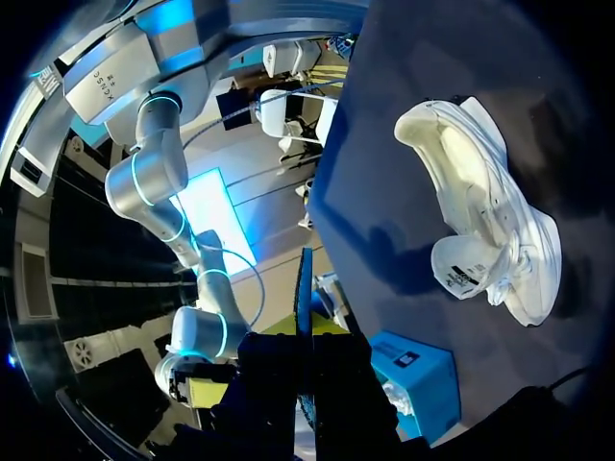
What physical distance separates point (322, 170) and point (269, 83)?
227.1 centimetres

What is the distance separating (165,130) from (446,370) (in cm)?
81.1

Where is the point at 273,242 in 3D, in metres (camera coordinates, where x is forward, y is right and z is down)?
(2.261, -0.359, 0.080)

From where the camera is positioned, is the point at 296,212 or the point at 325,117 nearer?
the point at 325,117

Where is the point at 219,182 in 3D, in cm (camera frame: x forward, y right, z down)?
(162.1, -74.8, -45.8)

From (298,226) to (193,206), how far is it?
45.83 inches

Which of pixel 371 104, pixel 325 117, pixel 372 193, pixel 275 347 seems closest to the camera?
pixel 275 347

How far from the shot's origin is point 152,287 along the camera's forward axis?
412.7cm

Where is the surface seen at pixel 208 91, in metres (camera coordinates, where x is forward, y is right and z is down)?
(0.417, -0.274, -0.406)

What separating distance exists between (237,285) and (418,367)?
2.13 metres

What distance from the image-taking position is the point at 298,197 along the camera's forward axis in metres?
2.28

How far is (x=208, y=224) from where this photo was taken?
1701 millimetres

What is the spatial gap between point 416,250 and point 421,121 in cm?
29.5

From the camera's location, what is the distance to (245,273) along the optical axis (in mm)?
2218

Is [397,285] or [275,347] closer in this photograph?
[275,347]

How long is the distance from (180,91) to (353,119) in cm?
45.6

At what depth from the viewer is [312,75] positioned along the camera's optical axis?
5.438 feet

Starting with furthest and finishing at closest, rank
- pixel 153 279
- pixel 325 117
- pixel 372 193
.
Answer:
pixel 153 279, pixel 325 117, pixel 372 193

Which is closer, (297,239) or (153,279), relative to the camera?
(297,239)

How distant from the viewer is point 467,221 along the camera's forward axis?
16.1 centimetres

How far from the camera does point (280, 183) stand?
221.4 centimetres

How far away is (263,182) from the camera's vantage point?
2.17 m

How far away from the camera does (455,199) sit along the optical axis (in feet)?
0.57
